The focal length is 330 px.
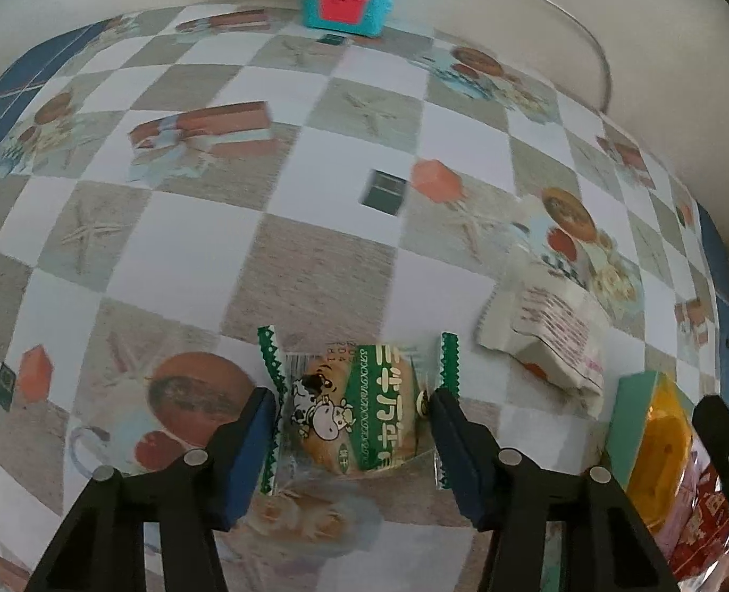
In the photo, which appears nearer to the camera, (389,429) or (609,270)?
(389,429)

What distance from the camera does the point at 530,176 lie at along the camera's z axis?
0.634ft

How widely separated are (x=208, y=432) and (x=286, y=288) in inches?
2.78

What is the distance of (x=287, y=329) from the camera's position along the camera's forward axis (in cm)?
13.4

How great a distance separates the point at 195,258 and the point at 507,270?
15.7 cm

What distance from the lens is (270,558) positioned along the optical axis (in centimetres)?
10.1

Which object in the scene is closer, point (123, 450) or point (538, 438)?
point (123, 450)

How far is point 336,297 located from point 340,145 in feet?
0.30

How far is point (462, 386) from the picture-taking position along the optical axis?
0.14 m

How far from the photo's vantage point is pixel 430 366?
0.14 metres

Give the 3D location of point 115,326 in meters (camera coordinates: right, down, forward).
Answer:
(-0.115, 0.013, 0.119)

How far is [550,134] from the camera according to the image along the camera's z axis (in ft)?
0.72

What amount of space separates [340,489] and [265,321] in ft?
0.25

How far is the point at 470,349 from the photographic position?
14.6 cm

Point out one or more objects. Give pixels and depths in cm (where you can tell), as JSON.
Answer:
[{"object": "green-and-clear wrapper", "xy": [355, 424]}, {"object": "white snack packet", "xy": [547, 329], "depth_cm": 13.7}]

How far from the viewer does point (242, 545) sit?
10.0 cm

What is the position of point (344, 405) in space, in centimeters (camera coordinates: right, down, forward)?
(-0.7, 3.6, 10.4)

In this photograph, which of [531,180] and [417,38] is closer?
[531,180]
